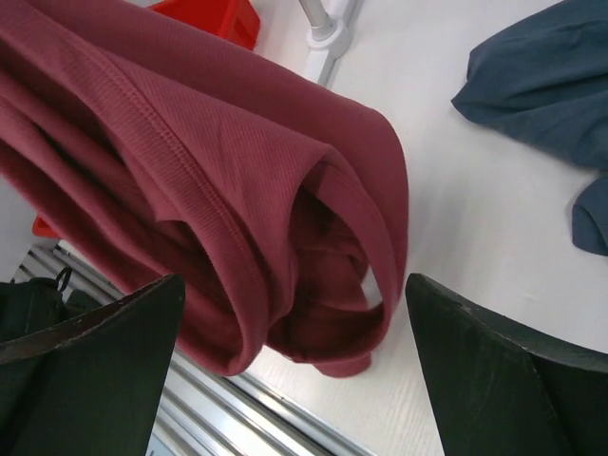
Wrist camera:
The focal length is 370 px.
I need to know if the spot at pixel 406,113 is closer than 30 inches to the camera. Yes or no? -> yes
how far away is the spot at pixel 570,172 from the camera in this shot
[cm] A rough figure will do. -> 32 centimeters
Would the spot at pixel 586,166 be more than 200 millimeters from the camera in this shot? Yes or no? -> yes
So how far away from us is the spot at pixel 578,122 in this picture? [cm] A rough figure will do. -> 30 centimeters
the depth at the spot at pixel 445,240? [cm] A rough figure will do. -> 35 centimeters
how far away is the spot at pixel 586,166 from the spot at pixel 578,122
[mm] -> 37 millimeters
